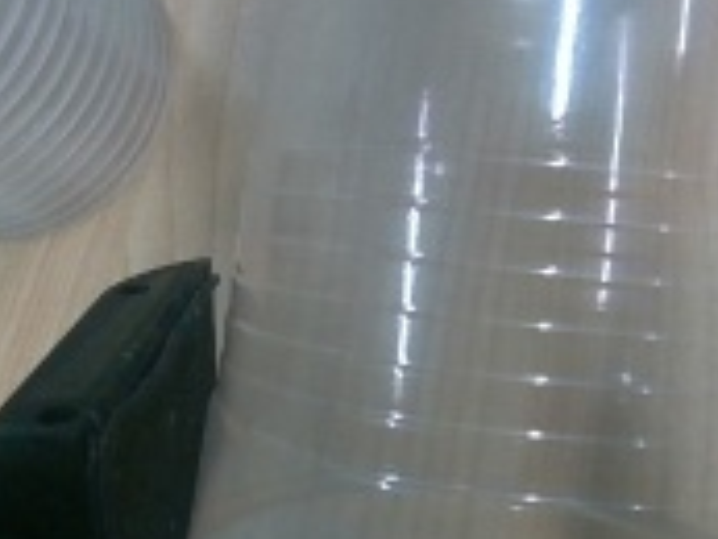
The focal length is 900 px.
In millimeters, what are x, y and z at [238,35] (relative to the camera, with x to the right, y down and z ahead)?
(-26, -51, 198)

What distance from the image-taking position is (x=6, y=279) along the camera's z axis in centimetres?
19.9

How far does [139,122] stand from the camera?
0.627 feet

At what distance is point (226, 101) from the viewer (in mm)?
195

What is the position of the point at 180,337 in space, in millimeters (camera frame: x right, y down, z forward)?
(-18, 7, 94)

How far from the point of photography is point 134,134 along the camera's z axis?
0.190m

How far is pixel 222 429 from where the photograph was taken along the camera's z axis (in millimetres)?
108

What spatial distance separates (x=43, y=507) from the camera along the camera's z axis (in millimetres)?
72

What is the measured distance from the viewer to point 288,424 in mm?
109

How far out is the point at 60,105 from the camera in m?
0.169

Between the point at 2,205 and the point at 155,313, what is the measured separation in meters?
0.102

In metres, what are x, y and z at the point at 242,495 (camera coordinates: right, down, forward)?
(-0.014, 0.027, 0.107)

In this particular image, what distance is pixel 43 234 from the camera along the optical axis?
0.648 ft
